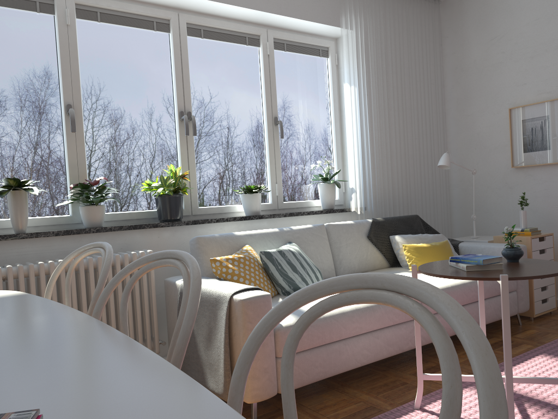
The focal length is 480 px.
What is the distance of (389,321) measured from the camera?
2704 mm

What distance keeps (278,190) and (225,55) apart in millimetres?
1127

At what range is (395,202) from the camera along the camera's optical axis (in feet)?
14.2

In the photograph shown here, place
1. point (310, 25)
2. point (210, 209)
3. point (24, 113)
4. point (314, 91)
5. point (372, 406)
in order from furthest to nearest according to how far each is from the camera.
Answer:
point (314, 91) → point (310, 25) → point (210, 209) → point (24, 113) → point (372, 406)

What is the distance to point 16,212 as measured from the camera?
8.74 feet

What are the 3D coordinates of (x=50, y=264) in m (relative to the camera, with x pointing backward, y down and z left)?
(-2.56, 0.25, 1.21)

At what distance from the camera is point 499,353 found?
2991 mm

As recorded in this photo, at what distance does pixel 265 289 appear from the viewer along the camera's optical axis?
9.02 ft

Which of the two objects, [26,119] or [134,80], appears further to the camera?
[134,80]

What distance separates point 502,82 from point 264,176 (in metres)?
2.34

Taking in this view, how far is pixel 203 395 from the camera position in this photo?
621mm

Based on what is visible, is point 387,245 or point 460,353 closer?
point 460,353

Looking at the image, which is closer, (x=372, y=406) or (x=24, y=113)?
(x=372, y=406)

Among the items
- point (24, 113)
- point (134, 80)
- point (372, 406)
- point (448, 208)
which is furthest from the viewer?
point (448, 208)

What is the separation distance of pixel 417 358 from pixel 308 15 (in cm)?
281

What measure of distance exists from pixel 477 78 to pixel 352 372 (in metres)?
3.14

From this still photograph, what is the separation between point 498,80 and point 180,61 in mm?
2843

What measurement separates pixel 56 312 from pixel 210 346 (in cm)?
128

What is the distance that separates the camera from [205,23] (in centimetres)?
358

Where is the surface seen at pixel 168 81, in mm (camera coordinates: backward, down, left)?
(-3450, -973, 788)

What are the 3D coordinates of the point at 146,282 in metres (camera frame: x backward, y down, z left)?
(-2.85, 0.38, 0.78)

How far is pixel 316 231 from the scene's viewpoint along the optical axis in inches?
136

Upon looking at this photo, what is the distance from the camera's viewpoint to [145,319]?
9.36 feet
